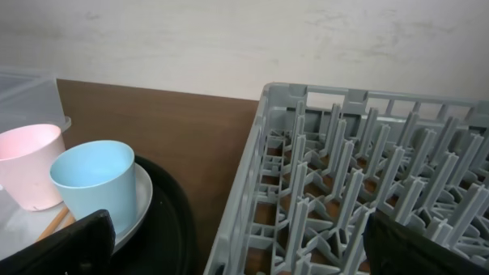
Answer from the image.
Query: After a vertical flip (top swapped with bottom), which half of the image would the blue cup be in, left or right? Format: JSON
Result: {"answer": "left"}
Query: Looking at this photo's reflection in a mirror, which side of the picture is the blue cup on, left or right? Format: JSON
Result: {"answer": "right"}
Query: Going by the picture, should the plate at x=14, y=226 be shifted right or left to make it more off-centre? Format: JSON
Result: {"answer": "left"}
